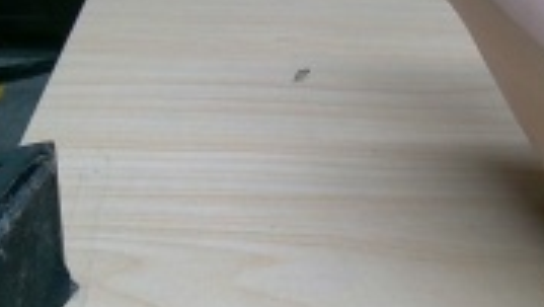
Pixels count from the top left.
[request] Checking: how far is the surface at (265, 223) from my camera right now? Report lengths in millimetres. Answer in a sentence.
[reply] Measured from the camera, the surface at (265, 223) is 217 millimetres away.
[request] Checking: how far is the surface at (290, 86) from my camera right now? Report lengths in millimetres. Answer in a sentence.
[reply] Measured from the camera, the surface at (290, 86) is 298 millimetres away.
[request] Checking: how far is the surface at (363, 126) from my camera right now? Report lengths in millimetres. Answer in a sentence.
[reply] Measured from the camera, the surface at (363, 126) is 273 millimetres away.
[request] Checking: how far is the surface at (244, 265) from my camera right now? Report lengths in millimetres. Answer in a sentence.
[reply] Measured from the camera, the surface at (244, 265) is 199 millimetres away.
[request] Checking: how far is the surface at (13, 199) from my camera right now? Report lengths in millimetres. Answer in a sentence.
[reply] Measured from the camera, the surface at (13, 199) is 82 millimetres away.
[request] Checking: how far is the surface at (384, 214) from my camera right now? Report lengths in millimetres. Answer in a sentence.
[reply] Measured from the camera, the surface at (384, 214) is 224 millimetres away.
